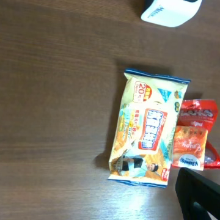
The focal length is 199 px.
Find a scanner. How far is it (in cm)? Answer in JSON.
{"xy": [170, 9], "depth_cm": 34.7}
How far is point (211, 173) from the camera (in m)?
0.476
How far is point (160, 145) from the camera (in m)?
0.398
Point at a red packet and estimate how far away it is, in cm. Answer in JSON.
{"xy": [201, 112], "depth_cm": 41.6}
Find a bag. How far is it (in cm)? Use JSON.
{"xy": [146, 128], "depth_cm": 38.8}
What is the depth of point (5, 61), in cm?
34.3
